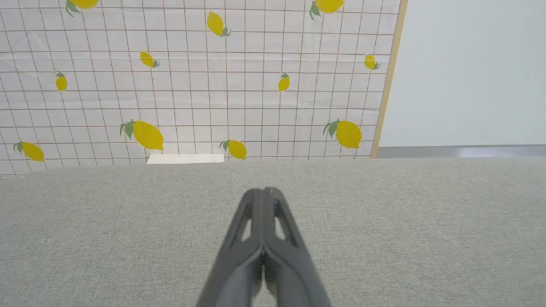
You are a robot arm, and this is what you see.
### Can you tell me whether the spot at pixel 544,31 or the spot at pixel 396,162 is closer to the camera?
The spot at pixel 396,162 is in front.

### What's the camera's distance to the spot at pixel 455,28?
It's roughly 108.8 cm from the lens.

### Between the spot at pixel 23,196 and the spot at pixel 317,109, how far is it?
75.2 cm

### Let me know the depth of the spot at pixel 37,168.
Somewhere near 92.9 cm.

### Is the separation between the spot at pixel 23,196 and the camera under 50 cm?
Yes

